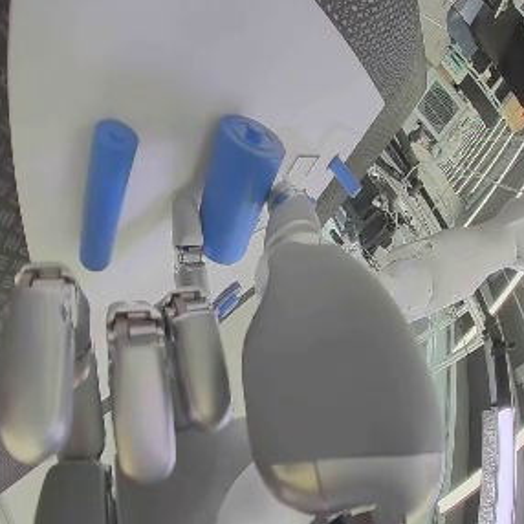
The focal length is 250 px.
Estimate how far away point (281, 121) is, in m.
0.15
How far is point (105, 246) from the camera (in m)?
0.09
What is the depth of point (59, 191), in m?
0.07
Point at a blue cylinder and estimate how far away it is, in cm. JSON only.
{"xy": [112, 147], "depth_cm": 6.4}
